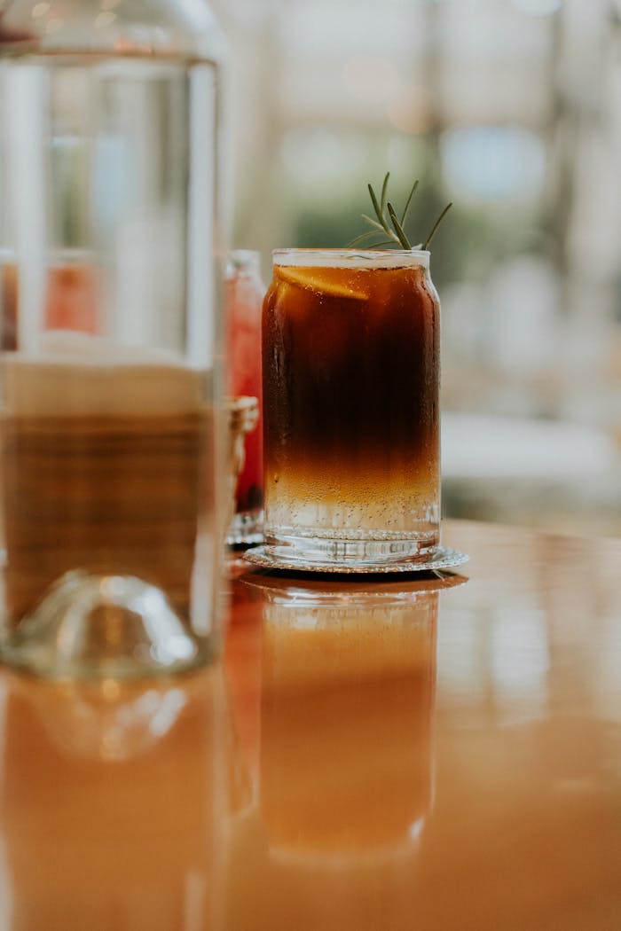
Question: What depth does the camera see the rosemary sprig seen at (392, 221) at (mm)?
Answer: 929mm

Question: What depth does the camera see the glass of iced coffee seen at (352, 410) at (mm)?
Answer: 875mm

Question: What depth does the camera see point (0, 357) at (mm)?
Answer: 721mm

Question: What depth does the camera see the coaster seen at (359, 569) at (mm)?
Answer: 867mm

